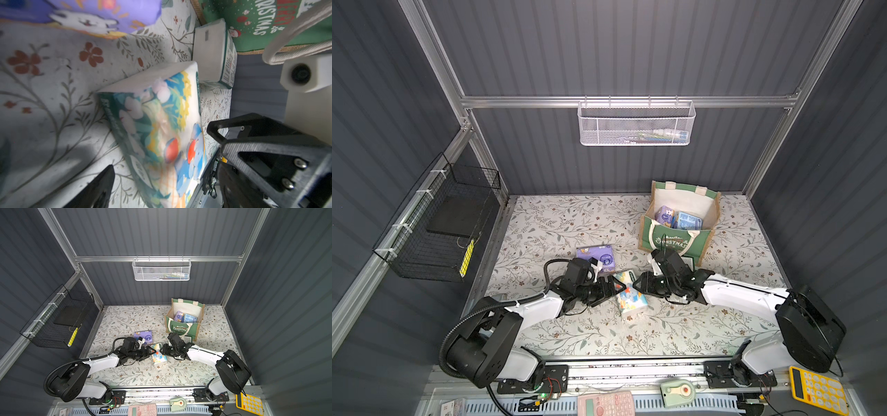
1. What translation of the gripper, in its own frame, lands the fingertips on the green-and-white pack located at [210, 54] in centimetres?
Right by 7.4 cm / up by 6.9 cm / forward by 14.6 cm.
